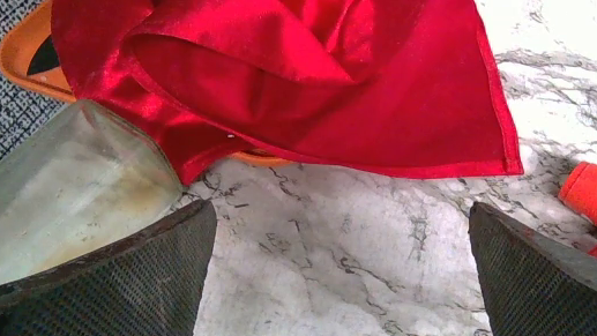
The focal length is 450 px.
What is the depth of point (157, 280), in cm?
10.8
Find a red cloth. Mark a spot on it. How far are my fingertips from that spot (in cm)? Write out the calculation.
Where the fingertips would meet: pixel (325, 210), depth ~ 15.0 cm
Red cloth: pixel (295, 16), depth ~ 22.4 cm
Forward = object depth - fingertip depth = 22.4 - 15.0 = 7.4 cm
Right of the fingertips ~ -1.8 cm
Down from the fingertips ~ -8.7 cm
Straight-line distance = sqrt(forward**2 + right**2 + down**2) = sqrt(7.4**2 + (-1.8)**2 + (-8.7)**2) = 11.6 cm
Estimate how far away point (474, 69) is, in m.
0.291
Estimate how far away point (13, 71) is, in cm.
27.3
